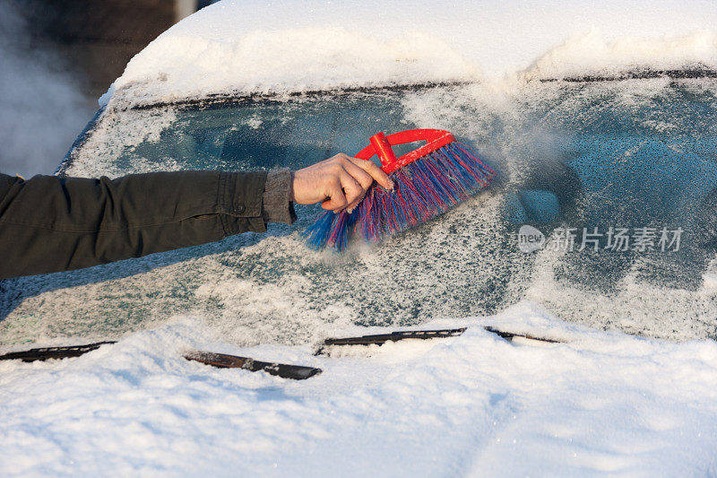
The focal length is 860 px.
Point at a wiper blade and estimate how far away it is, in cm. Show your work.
Location: (391, 338)
Opposite edges: (315, 352), (466, 327)
Size in the image = √((466 - 315)² + (352 - 327)²) = 153 px
True size ≈ 21.6 cm
Depth = focal length · true size / size in the image = 860 · 21.6 / 153 = 121.4 cm
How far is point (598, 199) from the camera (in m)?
1.405
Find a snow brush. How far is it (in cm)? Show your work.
Location: (410, 192)
Opposite edges: (307, 242), (470, 151)
Size in the image = √((470 - 307)² + (242 - 151)²) = 187 px
True size ≈ 31.1 cm
Depth = focal length · true size / size in the image = 860 · 31.1 / 187 = 143.0 cm
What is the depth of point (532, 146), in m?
1.514
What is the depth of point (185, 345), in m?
1.258
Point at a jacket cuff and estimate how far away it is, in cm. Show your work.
Location: (241, 202)
Opposite edges: (240, 231), (242, 172)
Size in the image = √((242 - 240)² + (231 - 172)²) = 59 px
True size ≈ 8.5 cm
Depth = focal length · true size / size in the image = 860 · 8.5 / 59 = 123.9 cm
